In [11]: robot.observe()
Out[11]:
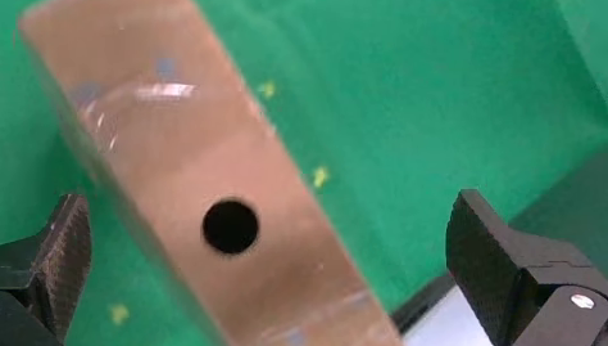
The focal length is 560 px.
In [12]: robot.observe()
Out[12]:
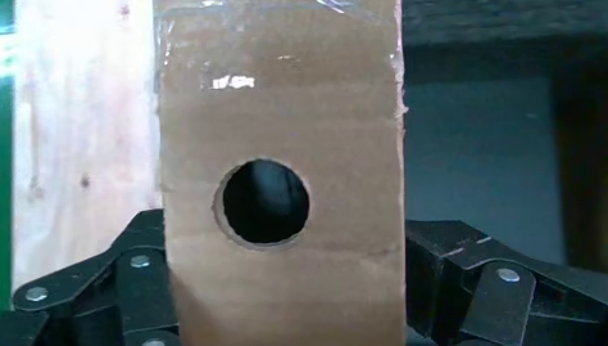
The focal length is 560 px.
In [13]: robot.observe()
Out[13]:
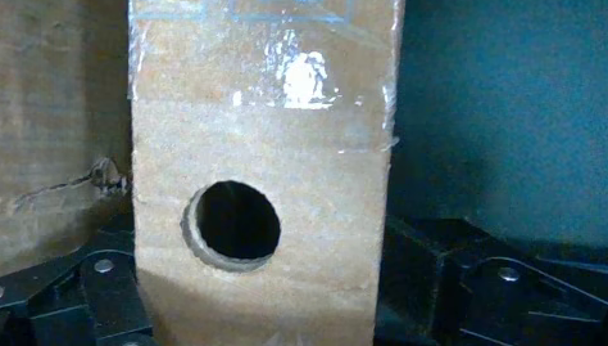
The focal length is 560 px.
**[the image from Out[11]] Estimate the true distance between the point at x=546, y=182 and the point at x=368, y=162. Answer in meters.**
0.204

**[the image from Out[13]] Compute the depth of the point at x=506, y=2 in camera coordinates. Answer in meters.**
0.243

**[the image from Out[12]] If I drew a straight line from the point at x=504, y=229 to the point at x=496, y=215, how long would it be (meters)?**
0.013

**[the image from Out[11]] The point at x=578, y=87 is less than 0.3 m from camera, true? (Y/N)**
N

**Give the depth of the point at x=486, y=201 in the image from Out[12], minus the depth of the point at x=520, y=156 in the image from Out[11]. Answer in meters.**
-0.103

